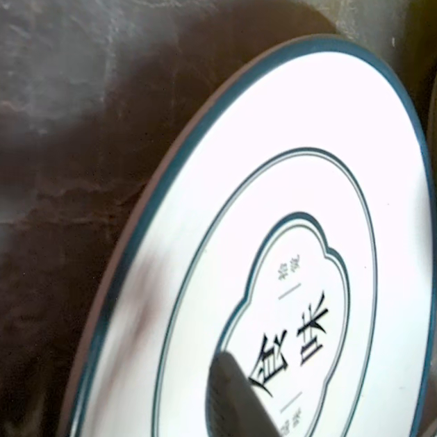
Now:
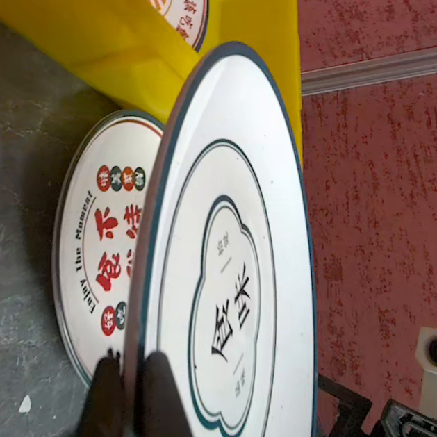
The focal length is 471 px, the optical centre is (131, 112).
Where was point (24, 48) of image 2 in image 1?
out of view
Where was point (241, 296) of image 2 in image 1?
moved
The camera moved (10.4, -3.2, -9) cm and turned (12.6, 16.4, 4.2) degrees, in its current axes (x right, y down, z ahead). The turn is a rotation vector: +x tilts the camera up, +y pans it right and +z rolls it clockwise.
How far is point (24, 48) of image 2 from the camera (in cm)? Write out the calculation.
In image 1: out of view, so can't triangulate
Depth: about 31.3 cm
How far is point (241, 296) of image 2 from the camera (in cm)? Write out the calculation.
In image 1: it moved, so can't triangulate
Depth: about 18.5 cm
